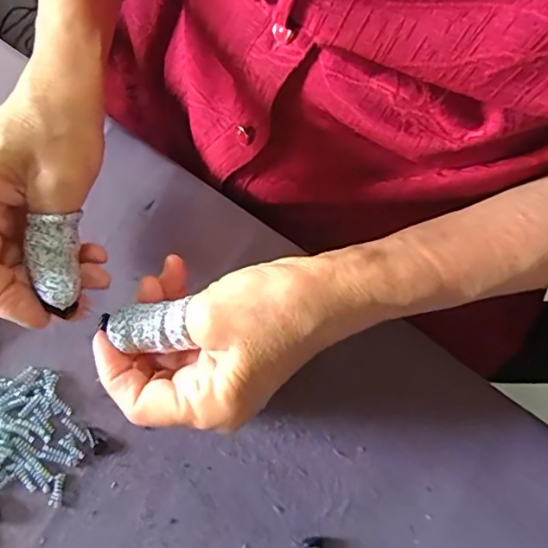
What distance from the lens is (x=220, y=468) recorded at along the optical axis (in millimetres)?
282

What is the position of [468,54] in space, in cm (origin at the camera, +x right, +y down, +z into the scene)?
(7.0, -8.1, 19.6)

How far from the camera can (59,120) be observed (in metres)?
0.209

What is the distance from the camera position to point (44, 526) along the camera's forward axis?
267 mm

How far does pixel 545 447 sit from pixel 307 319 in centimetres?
15.8

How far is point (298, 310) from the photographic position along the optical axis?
0.219m

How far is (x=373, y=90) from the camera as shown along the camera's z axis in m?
0.246

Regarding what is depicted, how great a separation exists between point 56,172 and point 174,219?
9.7cm

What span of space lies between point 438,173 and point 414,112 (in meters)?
0.041

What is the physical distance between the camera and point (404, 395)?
295 millimetres

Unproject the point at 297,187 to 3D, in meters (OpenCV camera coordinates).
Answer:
(0.012, -0.051, 0.305)

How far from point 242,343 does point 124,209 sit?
0.125 m

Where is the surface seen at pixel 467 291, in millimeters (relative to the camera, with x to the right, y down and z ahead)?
(80, 5, 241)

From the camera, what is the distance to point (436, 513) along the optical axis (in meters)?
0.289

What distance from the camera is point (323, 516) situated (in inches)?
11.15

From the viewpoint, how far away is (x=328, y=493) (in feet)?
0.935

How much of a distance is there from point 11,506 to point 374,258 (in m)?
0.217

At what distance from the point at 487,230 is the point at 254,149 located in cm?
12.8
